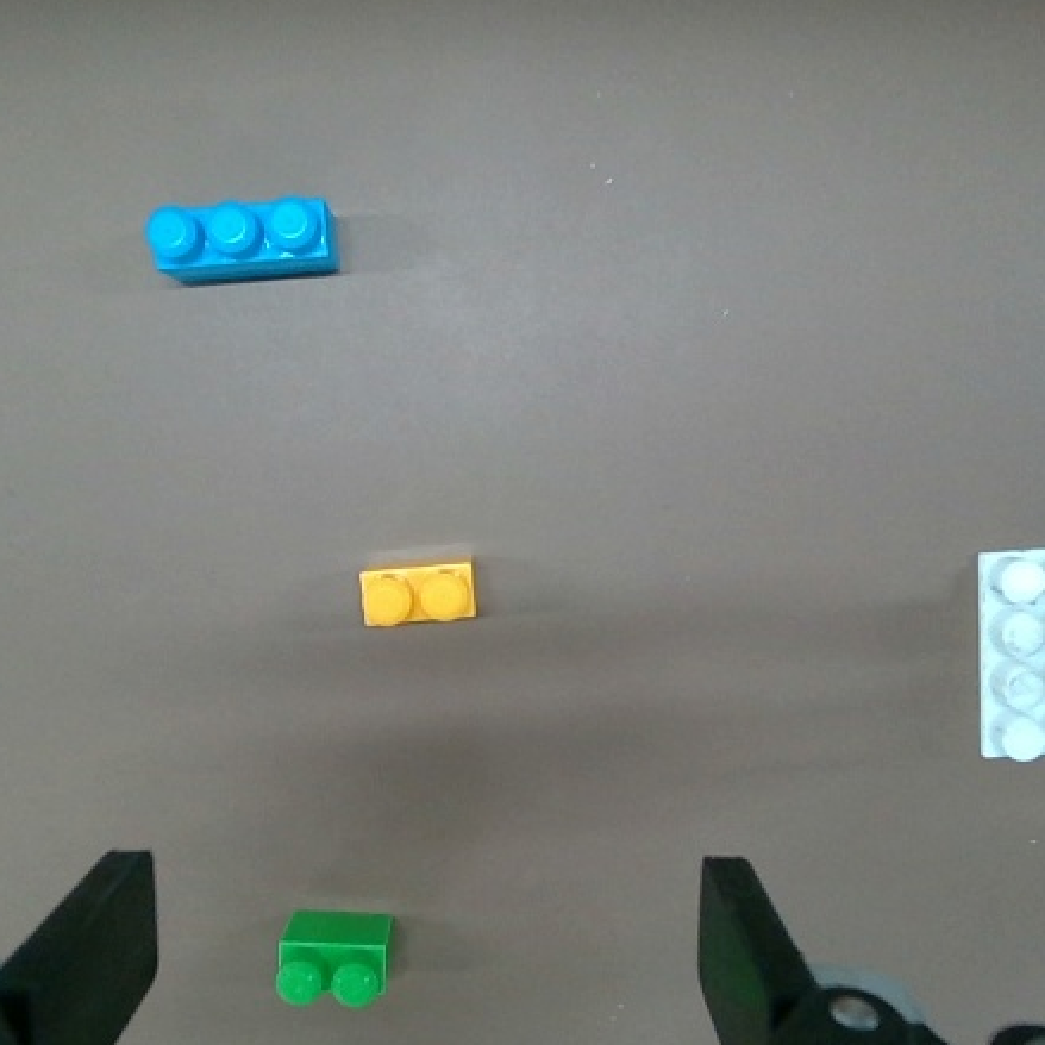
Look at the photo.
Input: Which direction, right or left, is a sideways-moving arm going if it passes over the yellow block at (417,593) before the longer blue three-stud brick at (232,241)?
Output: Left.
Input: Taking image rows numbered from the top, is the row of the yellow block at (417,593) minus the row of the longer blue three-stud brick at (232,241) positive or negative?
Output: Positive.
Input: If this image were displayed mirrored, would the longer blue three-stud brick at (232,241) show up on the left or right half?
Output: Right.
